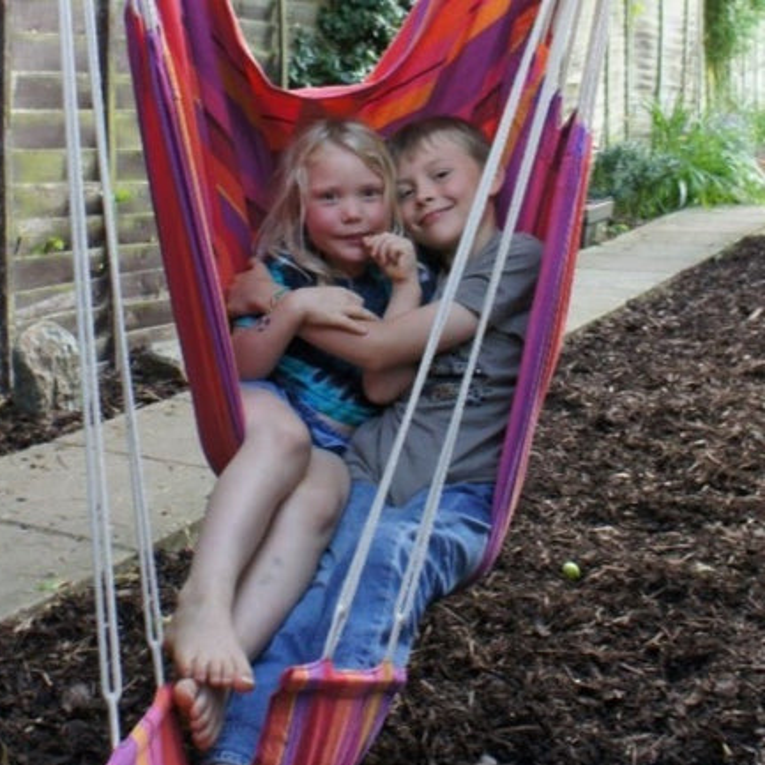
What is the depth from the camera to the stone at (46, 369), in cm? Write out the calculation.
Edge pixels: (45, 319), (45, 419)
Real size parallel to the image plane ≈ 29.5 cm
Size in pixels = 419 - 319 = 100 px
Focal length ≈ 1450 px
Distance = focal length · real size / size in pixels = 1450 · 29.5 / 100 = 427.8 cm
